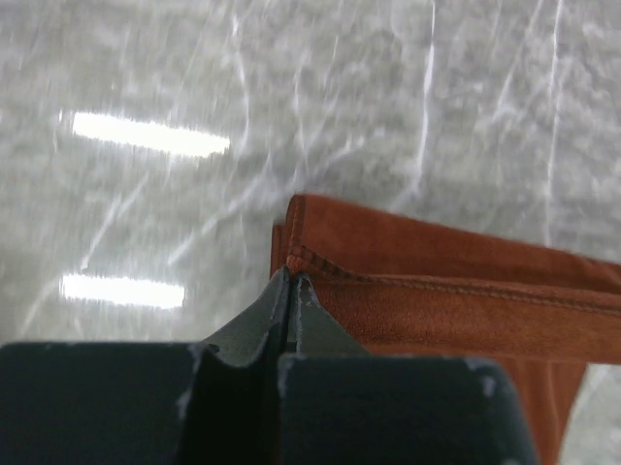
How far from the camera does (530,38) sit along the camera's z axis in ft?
0.88

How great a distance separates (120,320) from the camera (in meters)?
0.25

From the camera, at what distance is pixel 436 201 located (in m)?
0.28

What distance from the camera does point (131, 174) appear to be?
0.766 ft

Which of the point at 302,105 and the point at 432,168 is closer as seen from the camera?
the point at 302,105

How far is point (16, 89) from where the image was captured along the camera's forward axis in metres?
0.21

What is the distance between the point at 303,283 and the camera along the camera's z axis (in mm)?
129

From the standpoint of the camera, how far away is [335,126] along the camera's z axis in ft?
0.83

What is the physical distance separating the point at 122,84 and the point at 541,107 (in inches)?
11.37

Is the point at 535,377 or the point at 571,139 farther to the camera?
the point at 535,377

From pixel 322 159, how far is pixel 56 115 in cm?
16.2

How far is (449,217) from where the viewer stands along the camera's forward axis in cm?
28.1

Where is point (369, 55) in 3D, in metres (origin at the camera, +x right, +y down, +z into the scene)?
(0.039, -0.118, 0.248)

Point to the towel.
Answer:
[427, 291]

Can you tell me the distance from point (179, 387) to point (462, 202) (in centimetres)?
28.0

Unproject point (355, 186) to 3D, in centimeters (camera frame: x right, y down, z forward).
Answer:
(3.2, -3.3, 26.2)

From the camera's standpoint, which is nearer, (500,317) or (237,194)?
(237,194)

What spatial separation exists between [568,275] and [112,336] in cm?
34.0
